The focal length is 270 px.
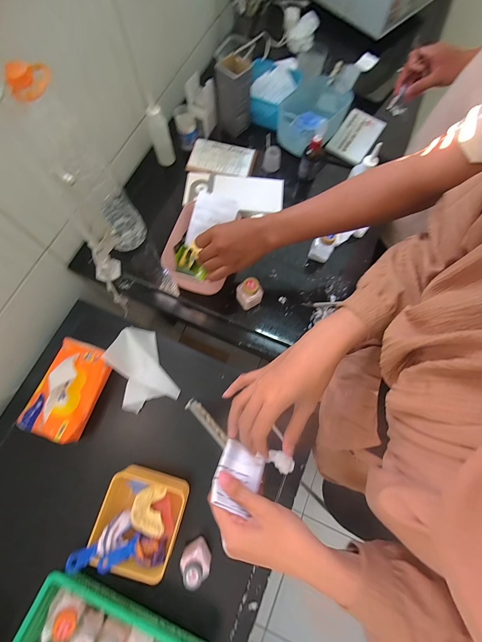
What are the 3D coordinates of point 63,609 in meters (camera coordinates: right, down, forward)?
(-0.271, 0.439, 0.407)

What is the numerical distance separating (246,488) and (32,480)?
721mm

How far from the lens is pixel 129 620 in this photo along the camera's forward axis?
420 millimetres

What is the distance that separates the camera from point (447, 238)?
0.930ft

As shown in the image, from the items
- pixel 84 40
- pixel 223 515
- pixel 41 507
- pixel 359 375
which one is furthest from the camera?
pixel 41 507

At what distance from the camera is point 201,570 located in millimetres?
437

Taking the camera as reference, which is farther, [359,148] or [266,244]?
[359,148]

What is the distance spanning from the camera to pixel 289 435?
0.966ft

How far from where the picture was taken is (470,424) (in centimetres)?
18.4

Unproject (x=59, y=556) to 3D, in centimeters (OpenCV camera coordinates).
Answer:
(-43.4, 56.3, 63.8)

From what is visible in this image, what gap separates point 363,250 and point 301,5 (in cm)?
104.1

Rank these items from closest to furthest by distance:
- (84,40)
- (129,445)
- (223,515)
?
(223,515)
(84,40)
(129,445)

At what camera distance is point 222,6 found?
950mm

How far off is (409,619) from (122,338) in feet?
1.828

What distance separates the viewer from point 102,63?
556mm

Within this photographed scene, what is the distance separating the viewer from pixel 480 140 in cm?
28.6

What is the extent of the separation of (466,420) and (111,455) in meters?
0.932

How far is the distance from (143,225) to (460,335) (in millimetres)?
617

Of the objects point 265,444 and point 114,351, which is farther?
point 114,351

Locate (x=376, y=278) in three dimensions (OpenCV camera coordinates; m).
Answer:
(0.164, -0.051, 0.324)

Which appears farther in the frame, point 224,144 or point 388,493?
point 224,144

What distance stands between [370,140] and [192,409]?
30.97 inches

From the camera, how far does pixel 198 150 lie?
68.7 cm
